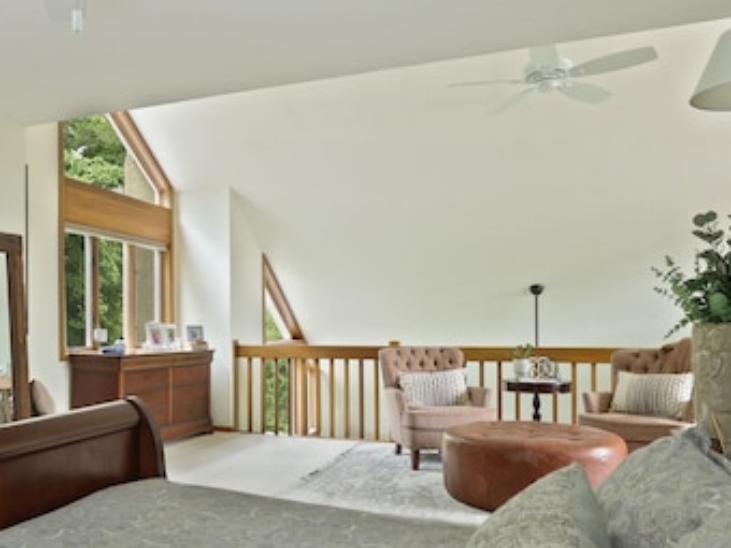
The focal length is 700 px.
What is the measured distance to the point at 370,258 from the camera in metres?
7.02

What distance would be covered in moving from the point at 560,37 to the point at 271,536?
252 centimetres

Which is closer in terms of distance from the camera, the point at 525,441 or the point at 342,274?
the point at 525,441

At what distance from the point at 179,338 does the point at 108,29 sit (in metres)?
4.22

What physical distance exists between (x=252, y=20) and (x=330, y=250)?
14.1ft

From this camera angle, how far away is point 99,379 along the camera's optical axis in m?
5.21

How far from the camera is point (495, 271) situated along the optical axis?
6.92 m

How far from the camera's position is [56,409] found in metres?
4.85

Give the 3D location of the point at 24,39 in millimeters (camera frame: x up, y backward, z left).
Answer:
(999, -2830, 1442)

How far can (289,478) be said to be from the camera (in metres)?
4.85

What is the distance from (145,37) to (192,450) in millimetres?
3809

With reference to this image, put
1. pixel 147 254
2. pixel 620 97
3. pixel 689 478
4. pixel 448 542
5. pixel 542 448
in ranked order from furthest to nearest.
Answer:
pixel 147 254, pixel 620 97, pixel 542 448, pixel 448 542, pixel 689 478

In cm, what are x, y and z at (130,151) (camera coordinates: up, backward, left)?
(116, -638, 221)

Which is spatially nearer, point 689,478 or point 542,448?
point 689,478

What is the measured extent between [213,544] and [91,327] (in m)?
4.65

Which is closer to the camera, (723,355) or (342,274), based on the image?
(723,355)

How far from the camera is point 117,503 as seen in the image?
1.82m

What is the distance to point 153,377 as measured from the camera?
18.5ft

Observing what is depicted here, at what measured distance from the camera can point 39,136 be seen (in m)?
5.00

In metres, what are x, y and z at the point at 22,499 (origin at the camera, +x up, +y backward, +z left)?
(-0.64, -1.84, 0.97)

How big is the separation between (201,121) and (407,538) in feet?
16.8

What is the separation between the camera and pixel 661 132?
571 centimetres

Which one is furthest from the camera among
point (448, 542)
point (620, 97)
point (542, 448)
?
point (620, 97)
